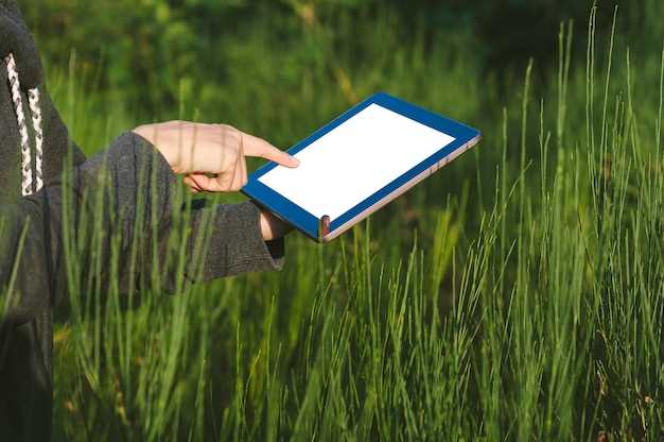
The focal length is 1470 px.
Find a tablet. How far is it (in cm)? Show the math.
Pixel: (359, 166)
Edges: (263, 206), (456, 121)
Span in the image = √((456 − 263)² + (206 − 121)²) = 211 px
Real span ≈ 23.0 cm
Depth = focal length × real span ÷ span in the image = 1470 × 23.0 ÷ 211 = 160.2 cm
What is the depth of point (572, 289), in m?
1.44
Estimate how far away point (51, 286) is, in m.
1.44
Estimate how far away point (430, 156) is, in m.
1.57
